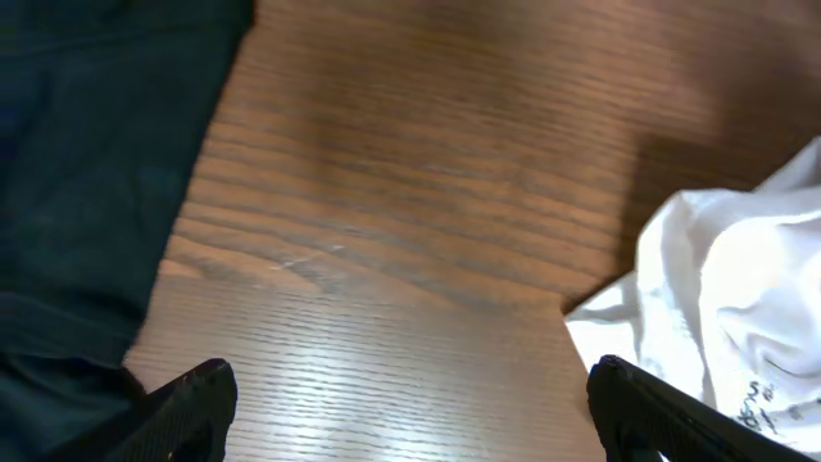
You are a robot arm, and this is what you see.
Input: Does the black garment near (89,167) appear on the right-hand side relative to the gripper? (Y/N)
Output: N
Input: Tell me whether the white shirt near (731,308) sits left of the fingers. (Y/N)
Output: N
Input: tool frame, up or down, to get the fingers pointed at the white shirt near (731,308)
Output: Down.
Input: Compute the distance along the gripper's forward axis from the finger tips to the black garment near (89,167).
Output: 11.9 cm.
